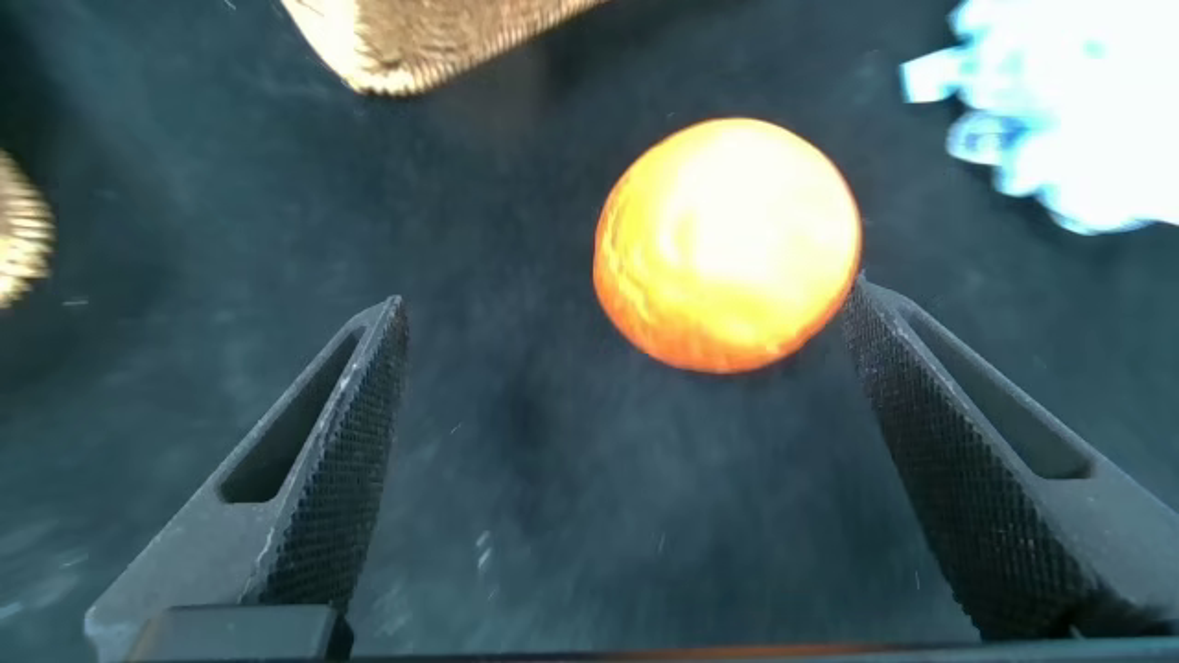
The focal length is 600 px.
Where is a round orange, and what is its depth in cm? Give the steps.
Location: (726, 256)
Opposite edges: (631, 342), (820, 153)
Apparent size = √((820 − 631)² + (342 − 153)²) = 267 px
Actual size ≈ 7.3 cm
Depth = focal length × actual size / apparent size = 600 × 7.3 / 267 = 16.4 cm
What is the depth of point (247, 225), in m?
0.18
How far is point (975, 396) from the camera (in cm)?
8.9
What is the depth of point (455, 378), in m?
0.19
